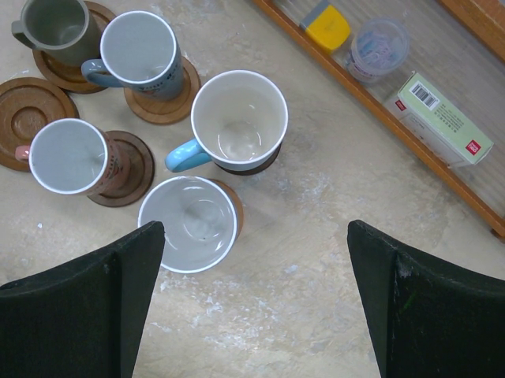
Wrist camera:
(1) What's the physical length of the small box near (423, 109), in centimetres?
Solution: 11.2 cm.
